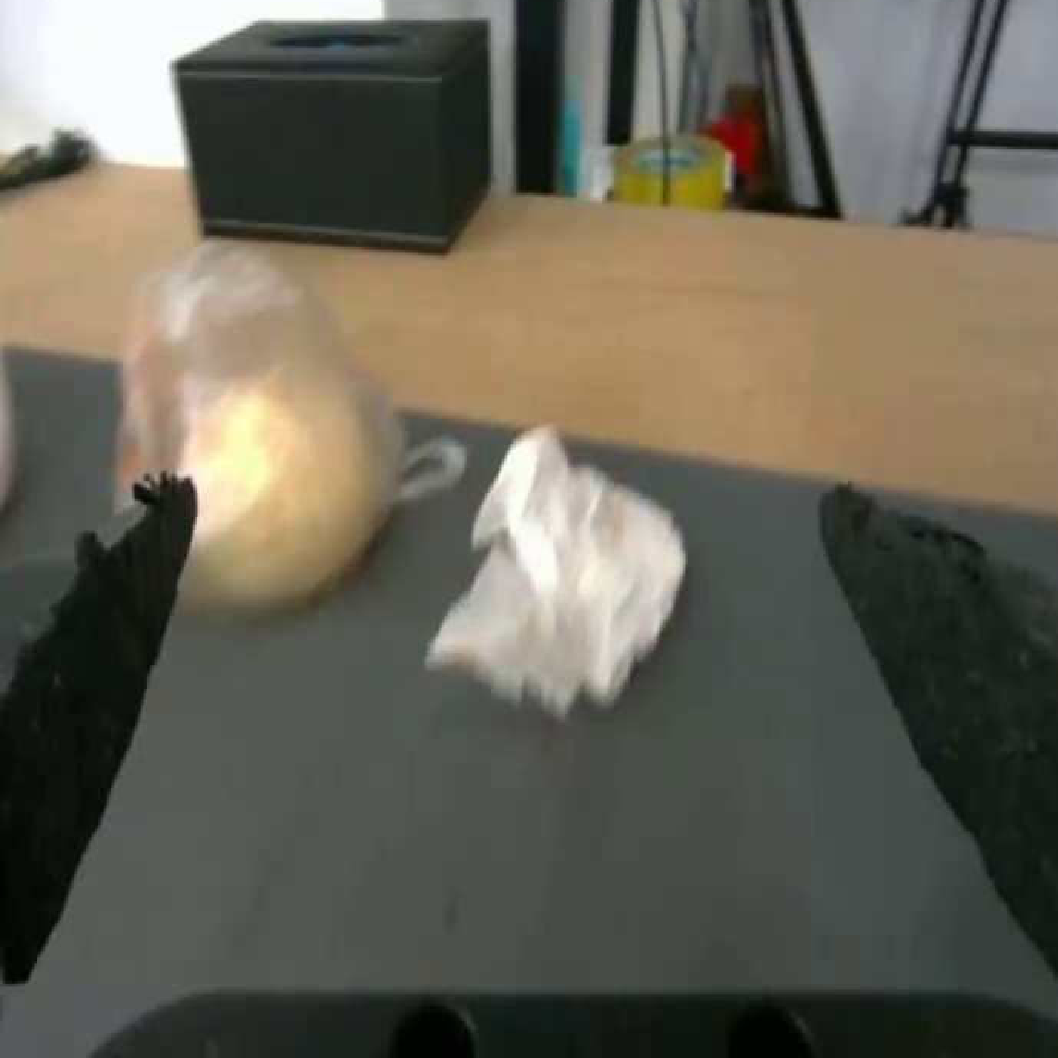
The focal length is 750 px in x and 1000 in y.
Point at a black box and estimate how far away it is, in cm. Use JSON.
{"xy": [332, 131], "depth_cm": 50.7}
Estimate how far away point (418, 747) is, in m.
0.24
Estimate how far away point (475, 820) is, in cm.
22.4
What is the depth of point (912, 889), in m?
0.20
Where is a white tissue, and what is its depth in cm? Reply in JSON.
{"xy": [567, 602], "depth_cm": 24.3}
